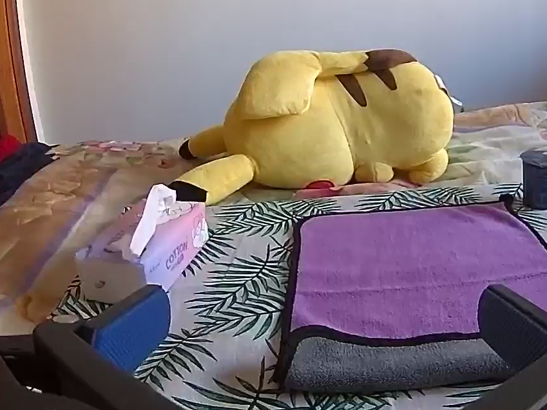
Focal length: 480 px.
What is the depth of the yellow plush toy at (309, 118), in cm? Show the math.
Real span ≈ 21.0 cm
Opposite edges: (303, 51), (315, 181)
Apparent span = sqrt((315 - 303)^2 + (181 - 51)^2) = 131 px
Distance = focal length * real span / apparent span = 480 * 21.0 / 131 = 76.9 cm
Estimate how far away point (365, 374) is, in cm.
32.0
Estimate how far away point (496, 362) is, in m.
0.322
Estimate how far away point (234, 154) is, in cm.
73.5
